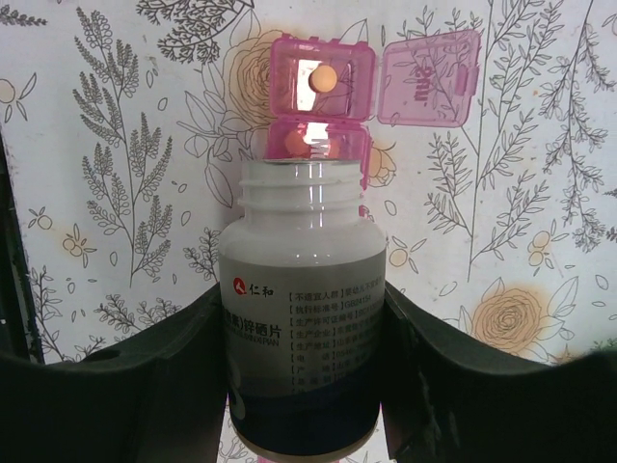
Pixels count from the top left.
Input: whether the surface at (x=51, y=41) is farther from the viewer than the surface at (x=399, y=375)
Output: yes
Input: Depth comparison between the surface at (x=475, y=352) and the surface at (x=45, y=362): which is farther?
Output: the surface at (x=45, y=362)
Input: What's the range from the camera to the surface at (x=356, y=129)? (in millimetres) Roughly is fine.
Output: 144 mm
